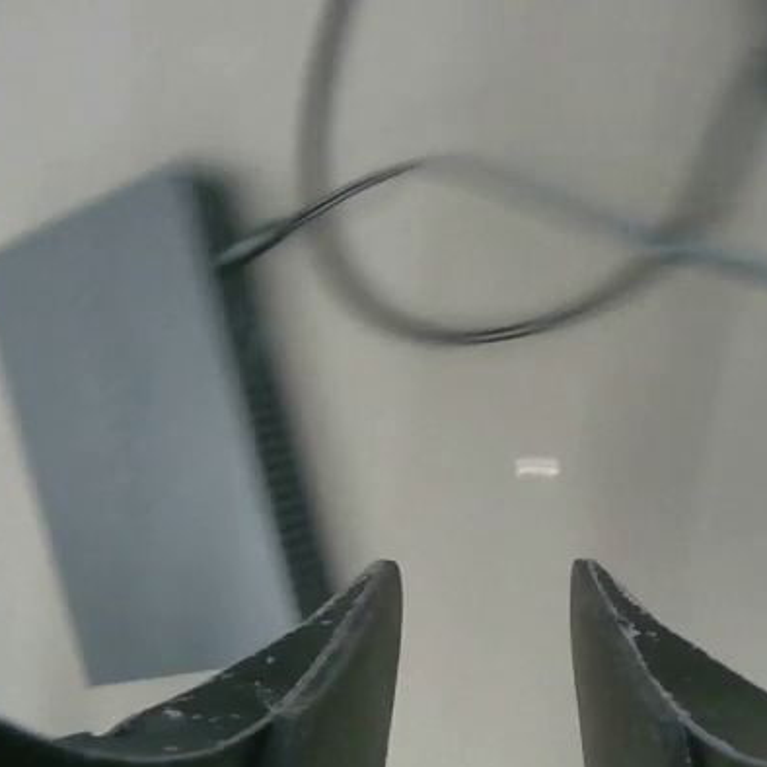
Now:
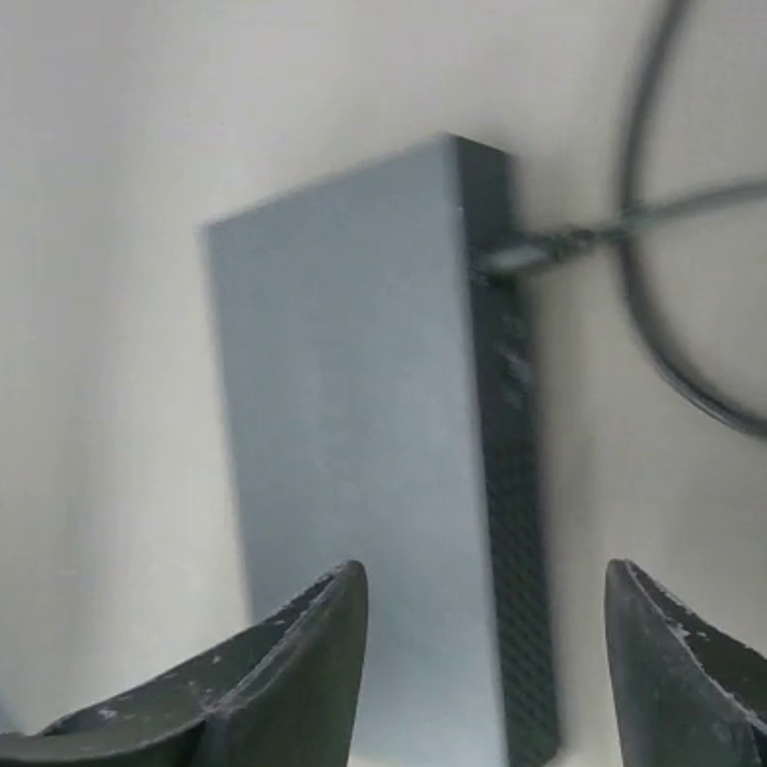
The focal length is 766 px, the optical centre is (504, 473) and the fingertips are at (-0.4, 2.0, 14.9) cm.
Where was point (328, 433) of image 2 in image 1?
[110, 422]
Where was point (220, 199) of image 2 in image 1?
out of view
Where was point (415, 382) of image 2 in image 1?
[178, 369]
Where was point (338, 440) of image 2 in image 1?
[121, 427]
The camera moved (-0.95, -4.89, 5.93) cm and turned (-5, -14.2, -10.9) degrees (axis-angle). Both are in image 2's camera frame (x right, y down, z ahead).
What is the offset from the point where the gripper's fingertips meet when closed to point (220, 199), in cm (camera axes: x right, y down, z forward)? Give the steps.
In image 1: out of view, so can't triangulate
Depth by eye ≈ 26.0 cm
Right of the camera = (x - centre x) * depth / focal length = (220 - 504) * 26.0 / 766 = -9.6 cm
Down from the camera = (y - centre y) * depth / focal length = (199 - 473) * 26.0 / 766 = -9.3 cm
Offset = (right, down, depth) - fingertips = (-9.6, -9.3, 26.0) - (-0.4, 2.0, 14.9) = (-9.2, -11.3, 11.1) cm
Between the fingers? no
